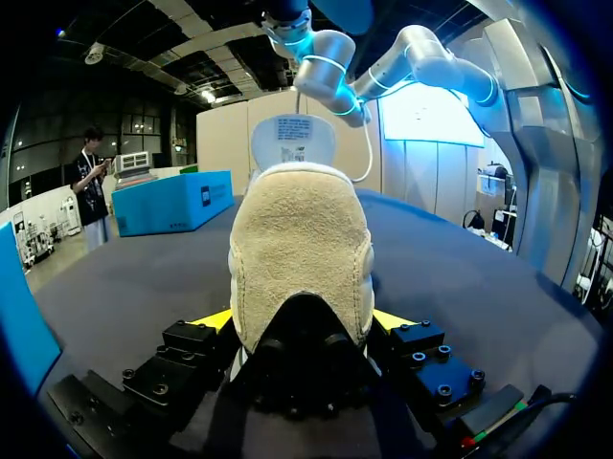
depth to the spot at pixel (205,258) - 1.0 ft
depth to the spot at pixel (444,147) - 6.3 ft
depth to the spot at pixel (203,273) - 0.8 ft
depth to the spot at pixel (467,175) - 6.4 ft
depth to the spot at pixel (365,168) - 6.9 ft
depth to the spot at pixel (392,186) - 7.0 ft
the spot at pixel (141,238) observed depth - 1.3 ft
